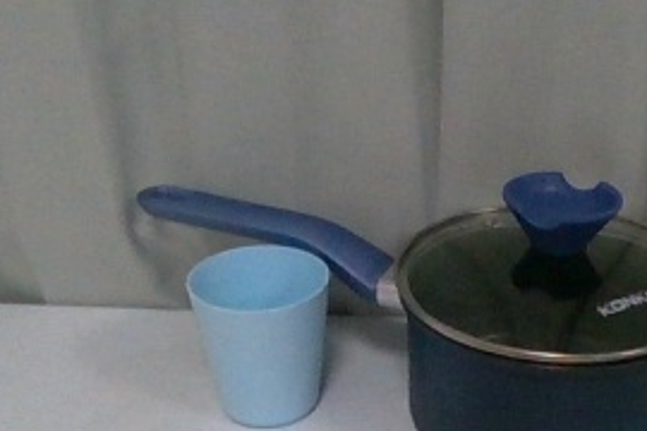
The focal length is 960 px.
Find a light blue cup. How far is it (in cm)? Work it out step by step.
Location: (255, 362)
Edges: (257, 245), (257, 425)
Size in the image = 425 - 245 = 180 px
Physical size: about 10.3 cm
Distance from the camera = focal length * physical size / size in the image = 960 * 10.3 / 180 = 54.9 cm
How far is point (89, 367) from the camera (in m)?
0.598
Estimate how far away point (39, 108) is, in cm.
54.4
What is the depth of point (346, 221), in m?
0.588
